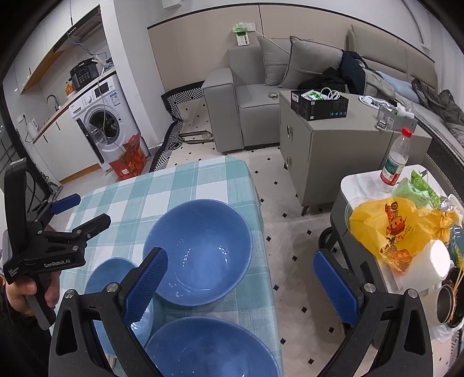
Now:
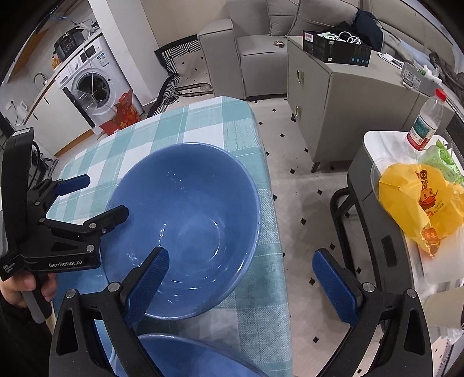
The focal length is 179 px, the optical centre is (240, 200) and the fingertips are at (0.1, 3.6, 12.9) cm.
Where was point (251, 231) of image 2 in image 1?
[245, 257]
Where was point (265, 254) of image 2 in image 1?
[255, 273]
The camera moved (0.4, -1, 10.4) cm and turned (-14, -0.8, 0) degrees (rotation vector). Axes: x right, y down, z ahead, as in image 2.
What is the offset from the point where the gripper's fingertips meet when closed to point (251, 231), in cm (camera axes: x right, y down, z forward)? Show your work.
Match in image 1: (245, 257)
Lens distortion: too large to triangulate
Depth ≈ 13.3 cm
Right of the camera = (x - centre x) * depth / focal length = (251 - 240) * 13.3 / 179 = 0.8 cm
Down from the camera = (y - centre y) * depth / focal length = (231 - 200) * 13.3 / 179 = 2.3 cm
From the fingertips = (right, down, depth) - fingertips = (0.8, 2.3, 13.3) - (0.1, 3.6, 12.9) = (0.7, -1.3, 0.4) cm
Between the fingers? maybe
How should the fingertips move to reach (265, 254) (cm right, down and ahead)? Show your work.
Match in image 1: (255, 273)
Lens distortion: too large to triangulate
Depth ≈ 19.8 cm
Right of the camera ≈ 2.9 cm
Down from the camera ≈ 6.2 cm
From the fingertips = (right, down, depth) - fingertips = (2.9, 6.2, 19.8) - (0.1, 3.6, 12.9) = (2.8, 2.6, 6.9) cm
Between the fingers? no
